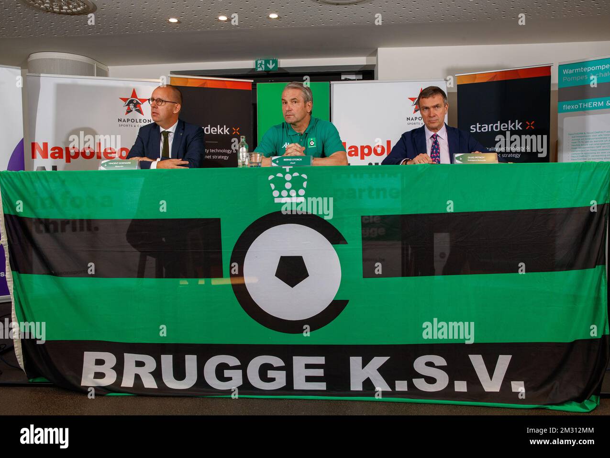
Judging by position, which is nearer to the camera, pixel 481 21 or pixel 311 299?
pixel 311 299

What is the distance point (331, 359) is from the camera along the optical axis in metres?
1.90

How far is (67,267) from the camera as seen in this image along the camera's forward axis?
6.54ft

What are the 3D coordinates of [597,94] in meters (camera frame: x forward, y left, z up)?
(4.07, -2.78, 1.28)

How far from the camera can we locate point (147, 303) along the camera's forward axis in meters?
1.95

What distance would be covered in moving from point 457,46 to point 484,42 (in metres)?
0.32

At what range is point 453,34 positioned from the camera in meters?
4.96

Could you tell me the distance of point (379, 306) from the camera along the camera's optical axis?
1889 millimetres

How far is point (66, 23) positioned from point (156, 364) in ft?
13.1

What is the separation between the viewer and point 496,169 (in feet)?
6.09

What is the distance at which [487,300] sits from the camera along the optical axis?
6.06 ft

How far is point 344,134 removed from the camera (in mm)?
4662

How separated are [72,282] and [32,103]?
298 cm

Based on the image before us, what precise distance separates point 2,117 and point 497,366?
13.4ft

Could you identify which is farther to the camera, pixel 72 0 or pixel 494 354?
pixel 72 0

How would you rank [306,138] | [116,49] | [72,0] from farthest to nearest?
[116,49] → [72,0] → [306,138]

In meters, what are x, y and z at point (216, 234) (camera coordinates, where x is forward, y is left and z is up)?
(1.94, 0.40, -0.02)

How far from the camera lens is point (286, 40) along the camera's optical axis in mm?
5111

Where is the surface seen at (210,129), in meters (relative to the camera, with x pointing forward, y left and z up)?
(4.62, 1.02, 1.07)

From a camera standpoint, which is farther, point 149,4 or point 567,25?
point 567,25

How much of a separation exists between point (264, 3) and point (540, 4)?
101 inches

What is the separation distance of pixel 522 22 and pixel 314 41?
2242 mm

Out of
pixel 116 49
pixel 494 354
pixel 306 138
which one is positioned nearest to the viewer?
pixel 494 354
